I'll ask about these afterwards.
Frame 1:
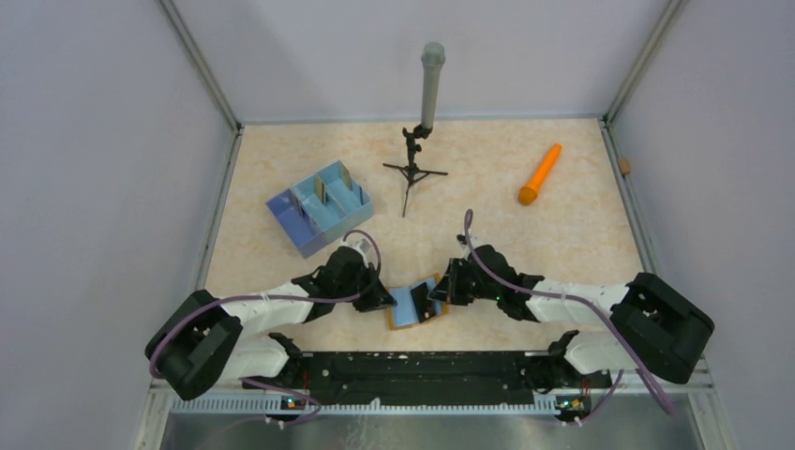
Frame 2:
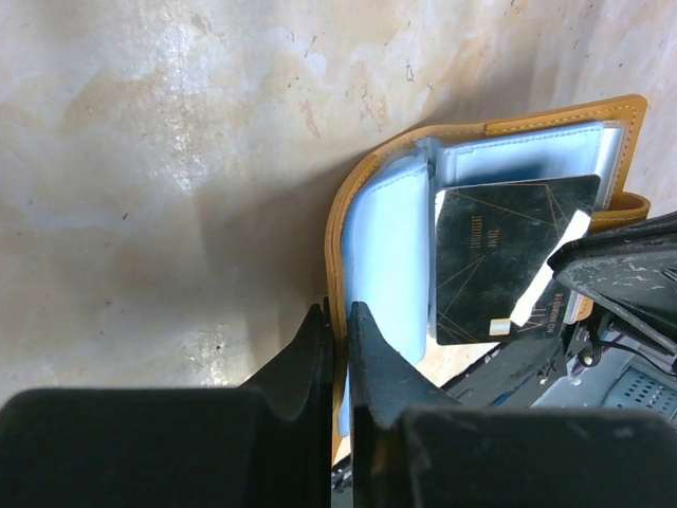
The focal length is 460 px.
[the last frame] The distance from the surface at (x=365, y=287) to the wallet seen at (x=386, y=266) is 11 millimeters.
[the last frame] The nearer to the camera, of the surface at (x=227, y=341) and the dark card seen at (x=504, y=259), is the surface at (x=227, y=341).
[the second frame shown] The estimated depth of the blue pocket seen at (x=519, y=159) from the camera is 155 millimeters.
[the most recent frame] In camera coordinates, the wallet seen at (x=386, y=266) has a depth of 157 millimeters.
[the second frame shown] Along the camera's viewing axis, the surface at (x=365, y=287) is 154 millimeters out.
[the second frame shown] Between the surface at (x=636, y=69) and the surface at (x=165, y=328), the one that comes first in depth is the surface at (x=165, y=328).
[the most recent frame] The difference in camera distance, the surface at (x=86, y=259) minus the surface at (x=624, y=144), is -60 millimeters.
